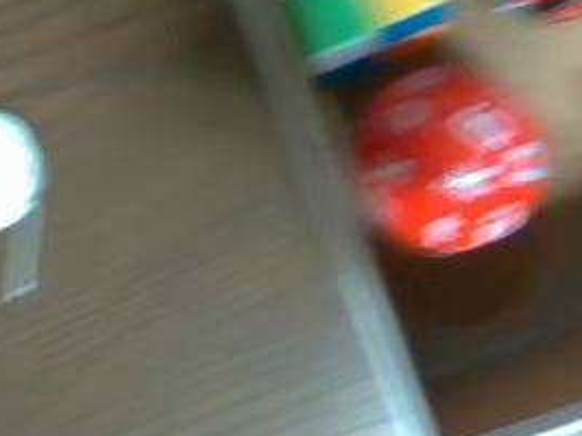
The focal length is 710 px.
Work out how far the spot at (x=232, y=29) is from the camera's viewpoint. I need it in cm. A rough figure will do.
approximately 29cm

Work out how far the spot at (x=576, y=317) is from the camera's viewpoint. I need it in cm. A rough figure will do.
approximately 27cm

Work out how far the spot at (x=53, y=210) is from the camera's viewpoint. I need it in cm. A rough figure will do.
approximately 30cm

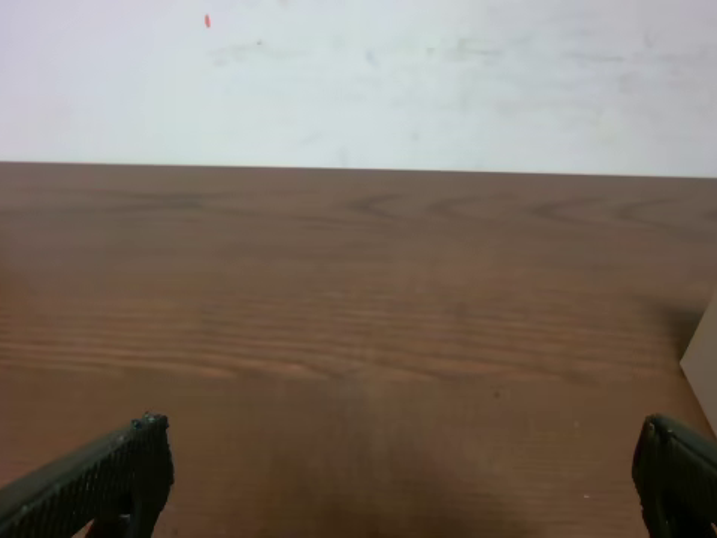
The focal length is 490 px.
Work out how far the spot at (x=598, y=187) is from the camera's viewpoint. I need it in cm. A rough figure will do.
approximately 57cm

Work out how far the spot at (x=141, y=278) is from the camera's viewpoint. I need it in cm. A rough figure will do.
approximately 43cm

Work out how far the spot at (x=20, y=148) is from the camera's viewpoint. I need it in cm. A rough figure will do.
approximately 64cm

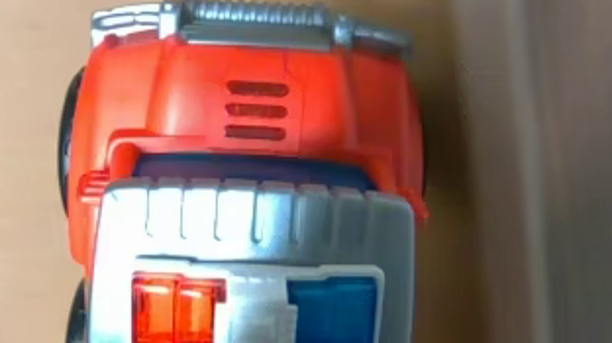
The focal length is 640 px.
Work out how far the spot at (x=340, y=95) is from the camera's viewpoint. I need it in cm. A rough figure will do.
approximately 9cm

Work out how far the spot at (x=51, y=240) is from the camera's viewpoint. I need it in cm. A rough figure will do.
approximately 17cm

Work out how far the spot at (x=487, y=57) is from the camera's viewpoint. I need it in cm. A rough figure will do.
approximately 23cm

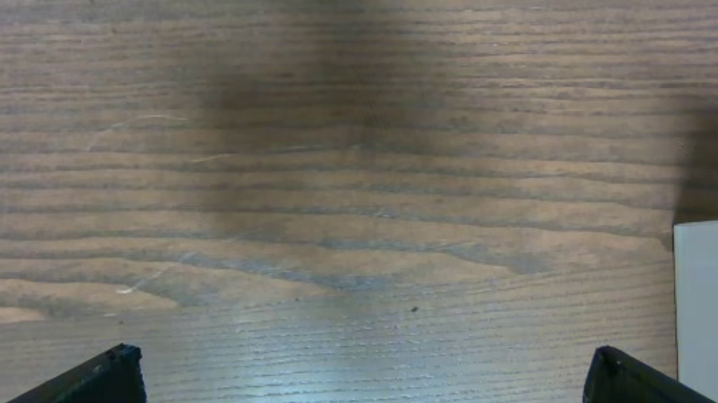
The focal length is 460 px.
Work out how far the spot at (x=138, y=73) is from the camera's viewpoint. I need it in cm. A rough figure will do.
approximately 22cm

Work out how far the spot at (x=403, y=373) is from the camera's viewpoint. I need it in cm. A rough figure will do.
approximately 22cm

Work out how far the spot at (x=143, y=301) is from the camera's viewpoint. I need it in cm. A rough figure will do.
approximately 21cm

